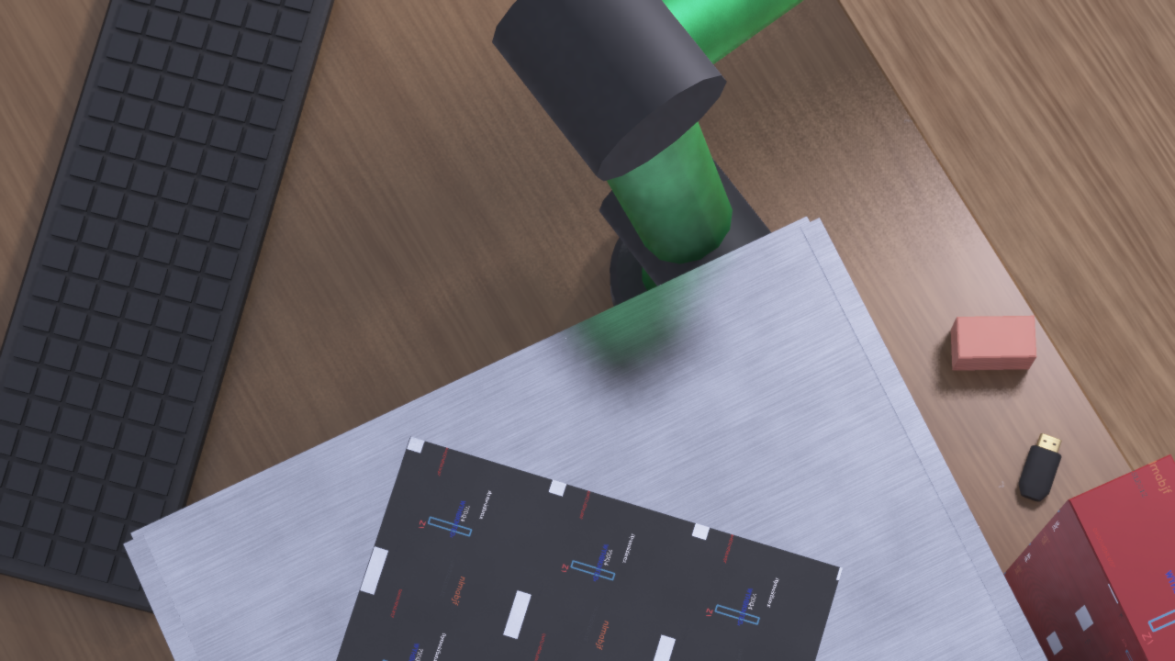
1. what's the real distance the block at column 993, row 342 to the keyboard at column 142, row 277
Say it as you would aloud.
Fifty centimetres.
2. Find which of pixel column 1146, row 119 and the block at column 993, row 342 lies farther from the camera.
Pixel column 1146, row 119.
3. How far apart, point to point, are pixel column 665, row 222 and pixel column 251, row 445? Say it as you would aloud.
Thirty-seven centimetres.
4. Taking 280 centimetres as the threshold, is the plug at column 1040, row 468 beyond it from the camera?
No.
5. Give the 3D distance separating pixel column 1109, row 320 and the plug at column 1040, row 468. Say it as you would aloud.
Eighty-one centimetres.
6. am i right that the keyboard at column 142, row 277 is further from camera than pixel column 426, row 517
Yes.
